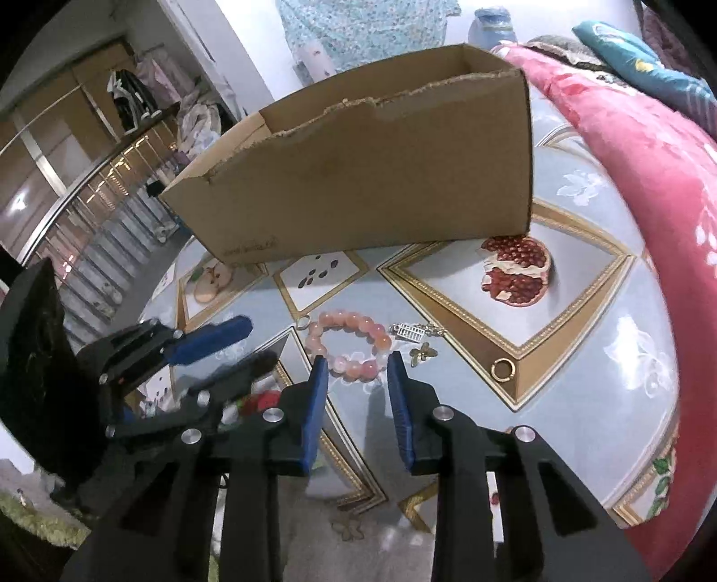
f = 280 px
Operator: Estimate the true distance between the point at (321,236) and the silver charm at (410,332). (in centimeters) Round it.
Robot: 11
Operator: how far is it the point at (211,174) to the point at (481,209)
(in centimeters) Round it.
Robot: 19
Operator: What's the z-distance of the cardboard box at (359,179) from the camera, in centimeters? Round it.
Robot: 16
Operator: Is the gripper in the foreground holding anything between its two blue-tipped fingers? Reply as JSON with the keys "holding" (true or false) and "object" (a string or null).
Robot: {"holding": false, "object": null}
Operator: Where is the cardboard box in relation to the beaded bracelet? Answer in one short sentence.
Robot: The cardboard box is behind the beaded bracelet on the patterned surface.
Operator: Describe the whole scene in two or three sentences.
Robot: A gripper with dark arms and blue tips reaches over a patterned, glossy surface where a pink beaded bracelet and a few small metal pieces lie. An open cardboard box stands behind them, and pink floral fabric runs along the right side. In the background are a metal railing, hanging clothes and a light blue patterned cloth.
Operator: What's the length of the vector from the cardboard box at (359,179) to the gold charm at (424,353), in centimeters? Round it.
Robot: 11
